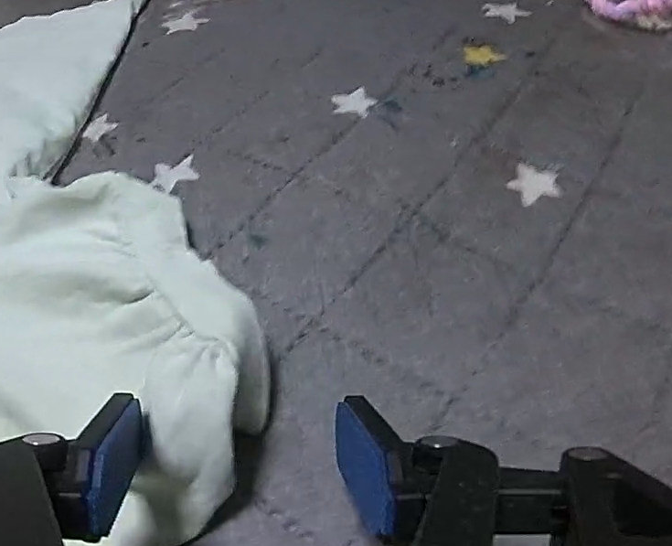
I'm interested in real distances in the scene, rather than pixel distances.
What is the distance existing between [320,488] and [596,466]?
0.093 m

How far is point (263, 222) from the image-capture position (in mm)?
243

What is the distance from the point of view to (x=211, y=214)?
0.250 meters

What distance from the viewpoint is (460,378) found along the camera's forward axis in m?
0.188

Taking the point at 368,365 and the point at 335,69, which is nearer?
the point at 368,365

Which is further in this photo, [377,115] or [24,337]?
[377,115]

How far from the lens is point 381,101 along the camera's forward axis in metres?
0.297

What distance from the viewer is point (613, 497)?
0.261 feet

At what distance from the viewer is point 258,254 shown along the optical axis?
0.231m

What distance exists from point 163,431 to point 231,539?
33 mm

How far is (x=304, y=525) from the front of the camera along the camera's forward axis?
0.159m

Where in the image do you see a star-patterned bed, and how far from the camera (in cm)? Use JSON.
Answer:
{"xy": [557, 208], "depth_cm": 23.6}

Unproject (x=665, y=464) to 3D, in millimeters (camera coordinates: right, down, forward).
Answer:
(89, 50, 160)

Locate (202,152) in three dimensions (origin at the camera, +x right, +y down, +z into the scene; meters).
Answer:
(-0.056, -0.051, 0.281)

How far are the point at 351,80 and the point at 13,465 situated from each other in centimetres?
26.3

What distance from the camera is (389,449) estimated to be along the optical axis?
107 mm

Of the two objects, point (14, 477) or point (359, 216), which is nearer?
point (14, 477)

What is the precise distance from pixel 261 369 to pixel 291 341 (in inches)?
1.14
